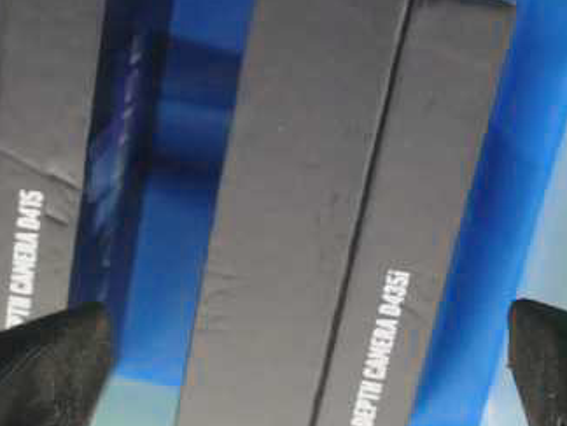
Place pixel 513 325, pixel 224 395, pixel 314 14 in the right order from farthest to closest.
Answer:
pixel 224 395
pixel 314 14
pixel 513 325

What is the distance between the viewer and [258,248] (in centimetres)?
25.2

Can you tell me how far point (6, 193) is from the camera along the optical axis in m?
0.26

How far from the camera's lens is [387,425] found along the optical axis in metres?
0.26

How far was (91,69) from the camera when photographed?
9.79 inches

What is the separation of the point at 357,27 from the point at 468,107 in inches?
1.12

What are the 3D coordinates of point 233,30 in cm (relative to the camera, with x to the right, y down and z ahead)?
(-1.4, -5.1, 32.2)

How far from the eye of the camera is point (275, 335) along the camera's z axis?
25.7 cm

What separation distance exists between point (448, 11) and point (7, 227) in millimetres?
107

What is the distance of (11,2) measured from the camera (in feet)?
0.80

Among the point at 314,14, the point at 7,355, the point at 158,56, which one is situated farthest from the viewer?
the point at 158,56

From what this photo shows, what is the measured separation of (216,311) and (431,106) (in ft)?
0.22

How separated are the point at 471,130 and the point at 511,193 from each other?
0.309 feet

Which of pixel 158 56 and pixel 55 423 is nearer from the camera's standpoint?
pixel 55 423

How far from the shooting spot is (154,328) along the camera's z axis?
1.147ft

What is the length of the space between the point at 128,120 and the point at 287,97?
64mm

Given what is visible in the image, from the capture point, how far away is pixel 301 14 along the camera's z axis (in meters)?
0.24

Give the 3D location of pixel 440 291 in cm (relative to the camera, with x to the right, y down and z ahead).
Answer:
(3.5, 1.7, 25.0)

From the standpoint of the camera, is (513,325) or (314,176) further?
(314,176)

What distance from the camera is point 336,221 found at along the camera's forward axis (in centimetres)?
24.8

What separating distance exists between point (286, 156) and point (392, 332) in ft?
0.15

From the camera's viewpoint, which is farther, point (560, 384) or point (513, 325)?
point (513, 325)

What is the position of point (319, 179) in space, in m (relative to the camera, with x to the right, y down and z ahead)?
(0.008, -0.007, 0.247)
